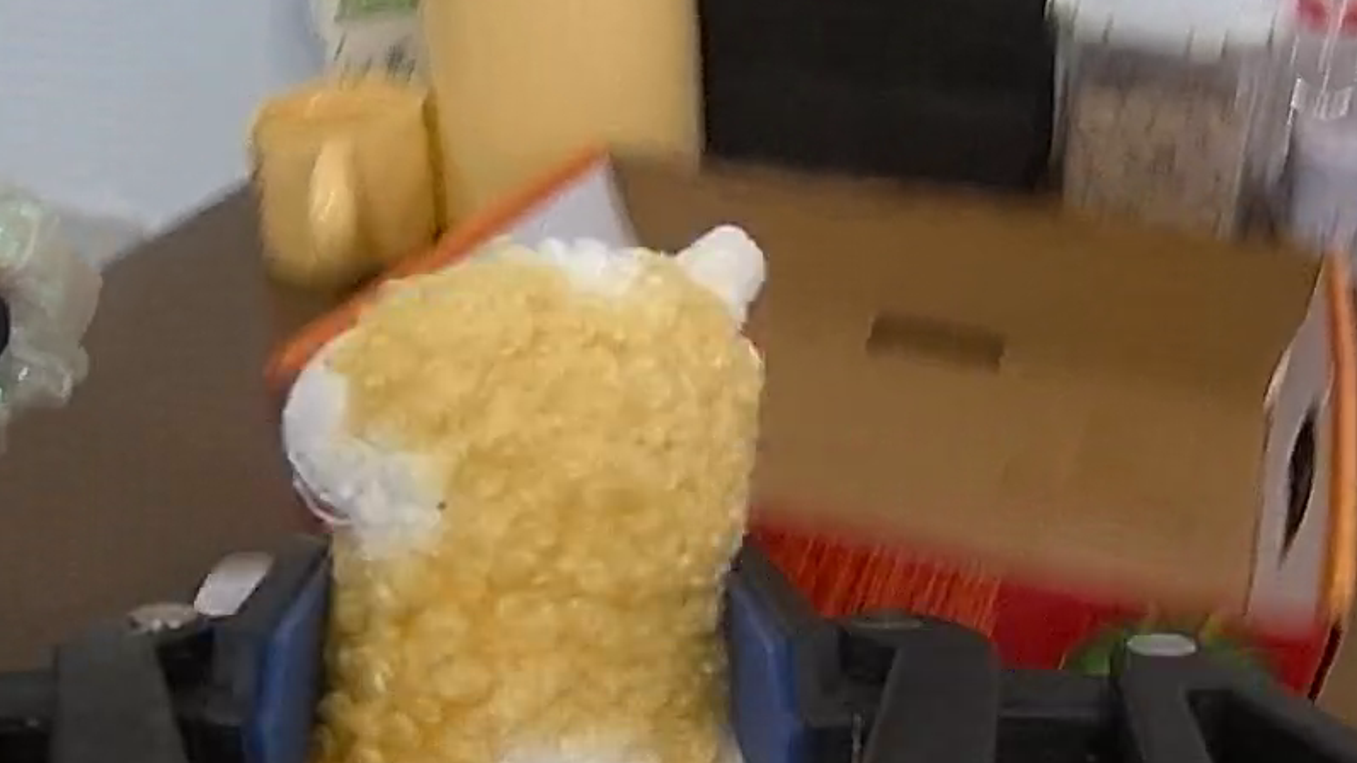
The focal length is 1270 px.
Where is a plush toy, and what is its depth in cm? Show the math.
Position in the image: (528, 436)
Edges: (334, 558), (722, 581)
Apparent span = √((722 − 334)² + (581 − 558)²) = 389 px
True span ≈ 3.9 cm
Depth = focal length × true span / apparent span = 1270 × 3.9 / 389 = 12.7 cm
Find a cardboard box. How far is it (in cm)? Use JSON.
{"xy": [1068, 436], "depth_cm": 45.1}
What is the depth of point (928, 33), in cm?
64.0
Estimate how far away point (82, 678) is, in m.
0.09
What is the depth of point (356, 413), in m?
0.13
